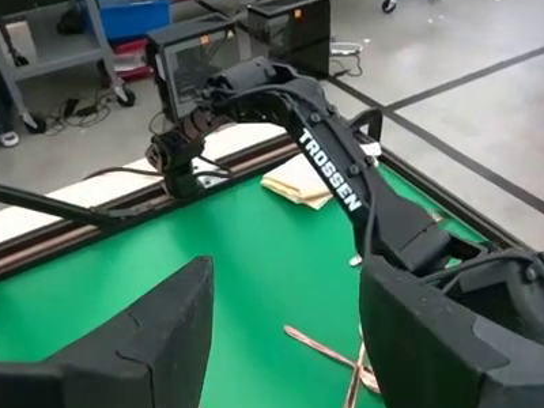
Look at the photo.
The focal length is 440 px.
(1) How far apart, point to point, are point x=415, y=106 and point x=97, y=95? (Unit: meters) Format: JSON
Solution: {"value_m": 1.99}
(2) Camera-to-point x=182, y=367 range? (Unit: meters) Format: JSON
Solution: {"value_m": 0.07}
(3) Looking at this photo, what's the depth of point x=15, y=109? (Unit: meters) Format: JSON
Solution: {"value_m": 2.61}
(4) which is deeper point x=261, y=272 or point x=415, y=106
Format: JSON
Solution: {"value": "point x=415, y=106"}
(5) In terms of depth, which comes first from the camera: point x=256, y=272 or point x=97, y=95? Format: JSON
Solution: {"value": "point x=256, y=272"}
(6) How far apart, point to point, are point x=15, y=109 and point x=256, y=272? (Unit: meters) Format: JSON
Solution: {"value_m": 2.59}
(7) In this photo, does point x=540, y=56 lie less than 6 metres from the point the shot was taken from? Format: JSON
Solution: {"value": true}
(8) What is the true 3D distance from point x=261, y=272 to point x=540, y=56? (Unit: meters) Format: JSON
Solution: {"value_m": 3.07}
